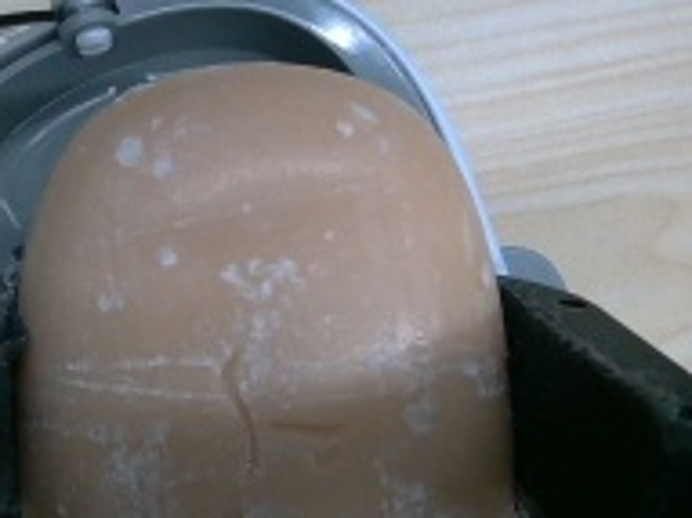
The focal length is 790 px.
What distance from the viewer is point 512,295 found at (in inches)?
3.83

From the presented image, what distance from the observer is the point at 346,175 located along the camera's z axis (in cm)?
8.8

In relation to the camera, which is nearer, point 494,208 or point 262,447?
point 262,447

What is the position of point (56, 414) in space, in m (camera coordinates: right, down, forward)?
(-0.030, 0.016, 0.077)

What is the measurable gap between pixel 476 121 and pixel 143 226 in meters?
0.116

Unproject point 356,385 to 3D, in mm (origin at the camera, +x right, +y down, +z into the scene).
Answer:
(1, 13, 81)

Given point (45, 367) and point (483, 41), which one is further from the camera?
point (483, 41)

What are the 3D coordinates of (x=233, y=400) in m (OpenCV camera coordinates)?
(-0.011, 0.014, 0.077)

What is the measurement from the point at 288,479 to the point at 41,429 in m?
0.026

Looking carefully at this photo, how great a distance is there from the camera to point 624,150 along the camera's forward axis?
19.3 cm

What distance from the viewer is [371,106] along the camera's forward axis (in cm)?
9.5

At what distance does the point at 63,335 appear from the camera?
7.8 cm

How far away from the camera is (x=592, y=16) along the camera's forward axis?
19.8 centimetres

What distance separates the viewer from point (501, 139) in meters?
0.185

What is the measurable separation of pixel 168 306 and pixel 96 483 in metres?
0.019

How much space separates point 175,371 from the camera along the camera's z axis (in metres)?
0.077

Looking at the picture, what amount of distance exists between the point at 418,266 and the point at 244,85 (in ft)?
0.095

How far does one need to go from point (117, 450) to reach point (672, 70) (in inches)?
6.69

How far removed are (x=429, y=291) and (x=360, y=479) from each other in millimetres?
21

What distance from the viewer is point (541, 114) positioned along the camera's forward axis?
189mm

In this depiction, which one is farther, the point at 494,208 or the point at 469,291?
the point at 494,208
